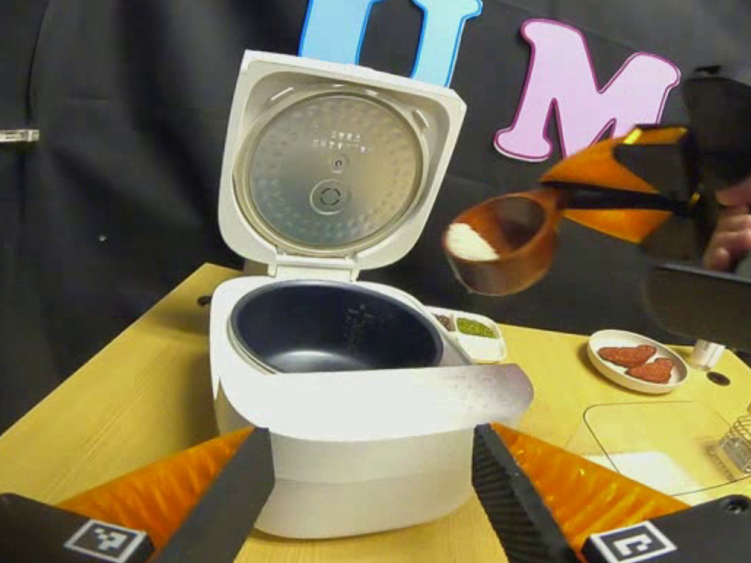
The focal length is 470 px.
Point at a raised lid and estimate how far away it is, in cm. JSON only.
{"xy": [337, 162], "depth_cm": 46.8}
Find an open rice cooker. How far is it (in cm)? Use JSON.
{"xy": [355, 388], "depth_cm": 28.6}
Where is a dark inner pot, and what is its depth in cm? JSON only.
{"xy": [325, 330], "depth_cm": 53.4}
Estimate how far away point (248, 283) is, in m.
0.48
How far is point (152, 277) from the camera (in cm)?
88.8
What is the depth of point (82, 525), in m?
0.07
